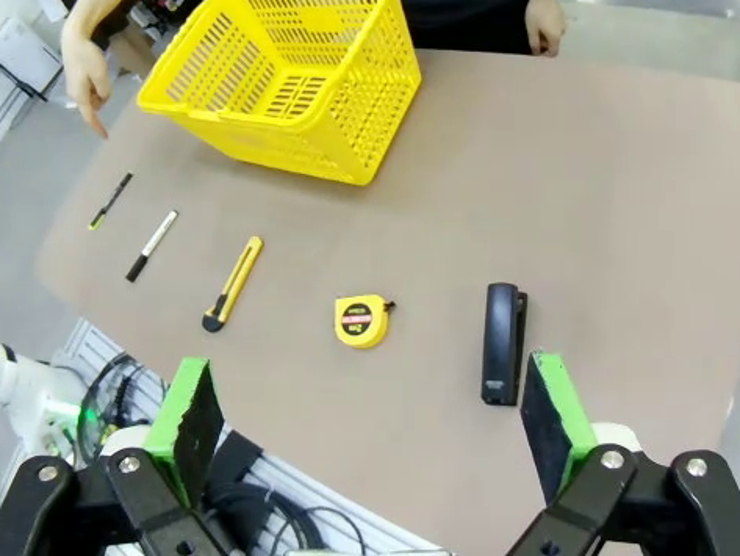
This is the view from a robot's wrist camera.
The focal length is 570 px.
Q: What is the length of the black stapler at (506, 301) at its widest or tallest, whichever is longer?
A: 4.6in
Q: Edge to edge, how wide is the tape measure at (362, 314)?
A: 2.4in
Q: the tape measure at (362, 314) or the white marker at (161, 231) nearer to camera
A: The tape measure
Q: depth from camera for the black stapler at (506, 301)
A: 20.6in
